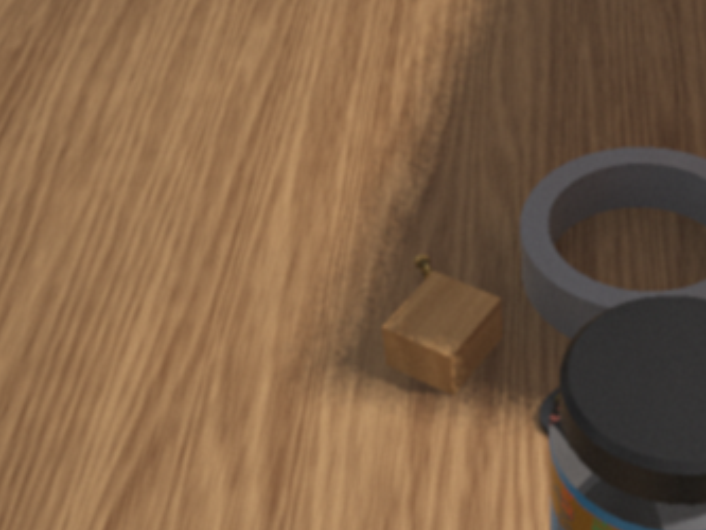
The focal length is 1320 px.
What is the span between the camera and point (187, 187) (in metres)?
0.591

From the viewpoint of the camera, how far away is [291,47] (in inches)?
26.20

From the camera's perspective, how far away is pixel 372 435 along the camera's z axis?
476 mm

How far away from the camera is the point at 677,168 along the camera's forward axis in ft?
1.741

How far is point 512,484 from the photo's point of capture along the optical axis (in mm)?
453

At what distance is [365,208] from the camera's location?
1.864 feet

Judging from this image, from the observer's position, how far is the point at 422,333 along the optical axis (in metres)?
0.481

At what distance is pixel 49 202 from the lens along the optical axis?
59.3cm
